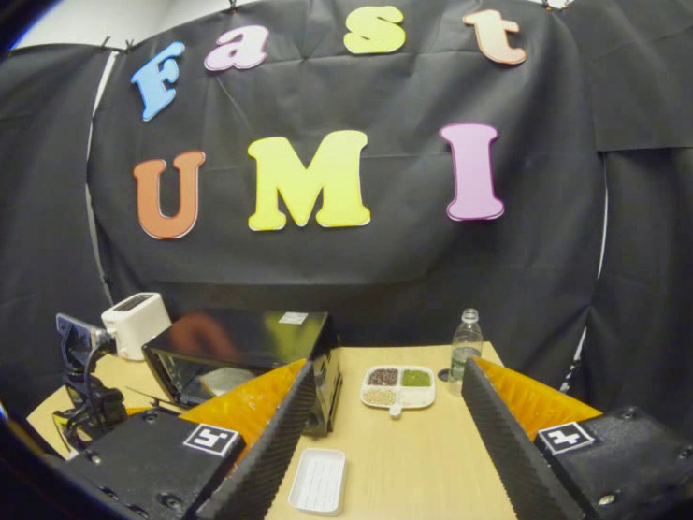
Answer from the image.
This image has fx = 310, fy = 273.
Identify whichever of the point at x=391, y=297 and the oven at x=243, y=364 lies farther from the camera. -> The point at x=391, y=297
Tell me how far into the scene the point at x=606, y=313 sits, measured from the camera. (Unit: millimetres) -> Approx. 649 mm
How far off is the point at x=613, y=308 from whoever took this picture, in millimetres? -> Approx. 621 mm
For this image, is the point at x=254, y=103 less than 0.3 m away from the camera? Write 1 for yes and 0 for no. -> 0
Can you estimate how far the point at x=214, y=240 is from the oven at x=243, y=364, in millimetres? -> Approx. 548 mm
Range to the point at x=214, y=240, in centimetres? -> Approx. 85.0 cm
